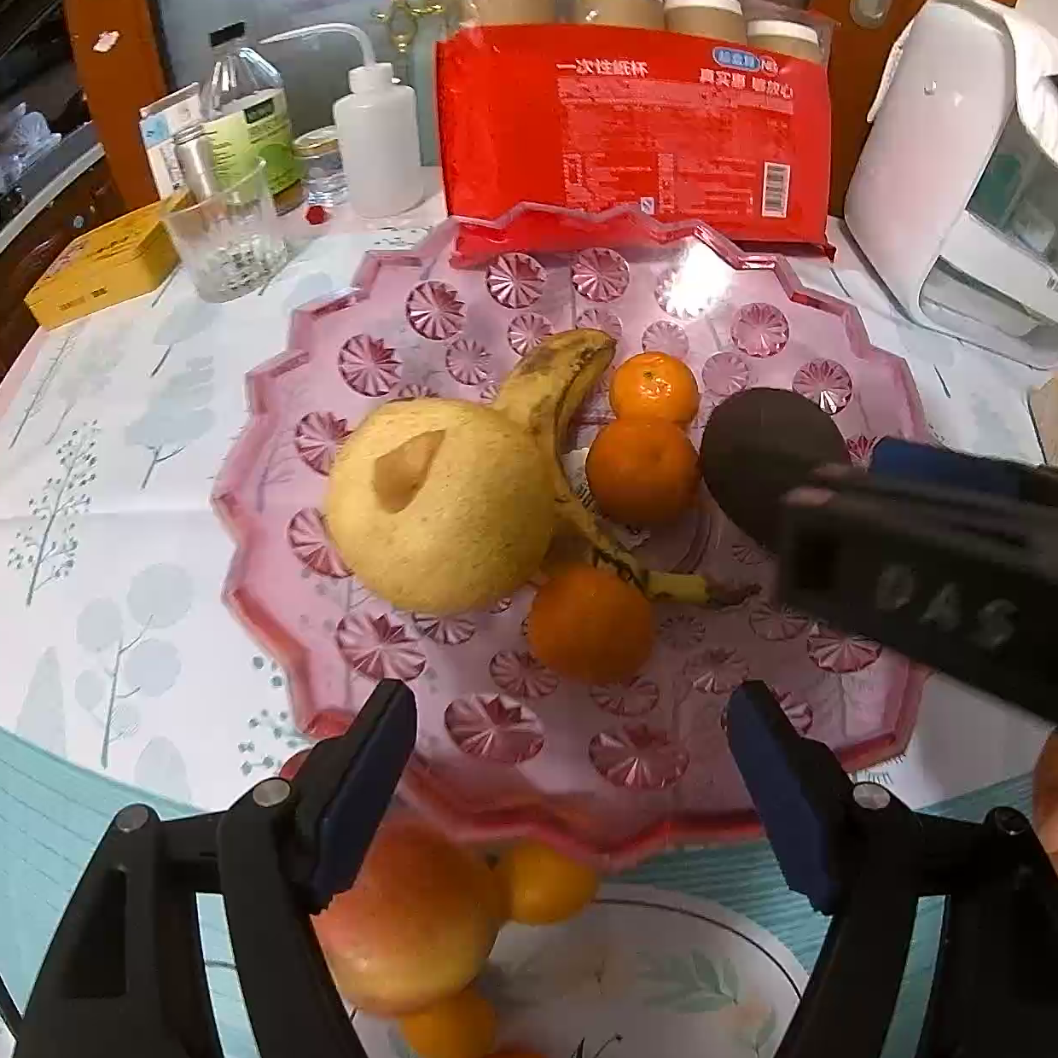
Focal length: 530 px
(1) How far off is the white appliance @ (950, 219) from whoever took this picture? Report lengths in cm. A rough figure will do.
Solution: 23 cm
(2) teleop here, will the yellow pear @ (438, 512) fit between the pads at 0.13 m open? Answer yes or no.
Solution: Yes
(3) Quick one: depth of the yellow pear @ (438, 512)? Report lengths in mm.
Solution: 133 mm
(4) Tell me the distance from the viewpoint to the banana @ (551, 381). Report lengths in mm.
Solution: 212 mm
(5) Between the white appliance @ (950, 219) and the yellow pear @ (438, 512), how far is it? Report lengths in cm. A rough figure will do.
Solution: 38 cm
